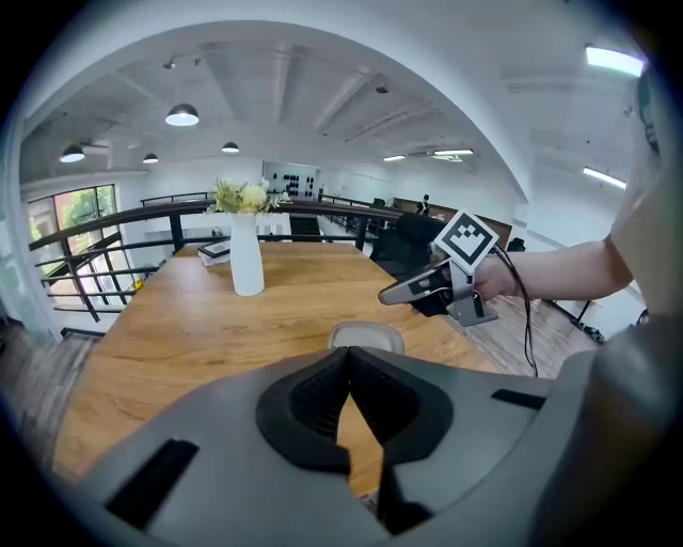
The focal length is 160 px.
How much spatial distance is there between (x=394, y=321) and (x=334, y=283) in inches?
9.92

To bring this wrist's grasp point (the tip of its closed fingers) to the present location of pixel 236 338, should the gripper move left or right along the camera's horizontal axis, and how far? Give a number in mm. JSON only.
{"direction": "left", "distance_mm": 258}

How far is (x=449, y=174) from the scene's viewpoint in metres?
4.80

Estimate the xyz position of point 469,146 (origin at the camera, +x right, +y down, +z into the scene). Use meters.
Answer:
(3.813, -3.842, 3.468)

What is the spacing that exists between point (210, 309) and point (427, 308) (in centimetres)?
52.7

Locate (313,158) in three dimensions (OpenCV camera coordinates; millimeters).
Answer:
(-1243, -4482, 5574)

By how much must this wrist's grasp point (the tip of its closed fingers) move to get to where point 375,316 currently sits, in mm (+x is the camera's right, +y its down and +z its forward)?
(83, 80, 357)

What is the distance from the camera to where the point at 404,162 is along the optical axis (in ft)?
20.00

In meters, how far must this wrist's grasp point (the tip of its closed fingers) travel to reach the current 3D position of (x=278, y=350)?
0.28

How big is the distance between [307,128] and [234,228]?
22.132 feet

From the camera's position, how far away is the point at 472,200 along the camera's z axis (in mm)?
4418

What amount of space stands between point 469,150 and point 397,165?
367.0 centimetres

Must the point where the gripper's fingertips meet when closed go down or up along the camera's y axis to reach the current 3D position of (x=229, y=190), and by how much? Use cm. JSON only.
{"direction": "up", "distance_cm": 25.2}

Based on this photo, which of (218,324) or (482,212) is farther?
(482,212)

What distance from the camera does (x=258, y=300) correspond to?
44.4cm

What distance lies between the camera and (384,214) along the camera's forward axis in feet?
4.14

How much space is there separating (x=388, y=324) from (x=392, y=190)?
306.41 inches

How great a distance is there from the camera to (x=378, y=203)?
12.799 feet

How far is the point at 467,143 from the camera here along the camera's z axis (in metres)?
3.35

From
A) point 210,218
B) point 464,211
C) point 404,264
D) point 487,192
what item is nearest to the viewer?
point 464,211

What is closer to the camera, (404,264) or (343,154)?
(404,264)

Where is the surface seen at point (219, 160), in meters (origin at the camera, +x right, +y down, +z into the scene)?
(-4.654, -4.133, 4.395)

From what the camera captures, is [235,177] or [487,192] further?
[235,177]

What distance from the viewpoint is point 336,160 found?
229.23 inches

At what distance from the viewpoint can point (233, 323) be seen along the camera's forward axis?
13.85 inches

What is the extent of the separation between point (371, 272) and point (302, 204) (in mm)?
658

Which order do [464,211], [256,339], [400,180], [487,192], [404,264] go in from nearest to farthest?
[464,211] → [256,339] → [404,264] → [487,192] → [400,180]
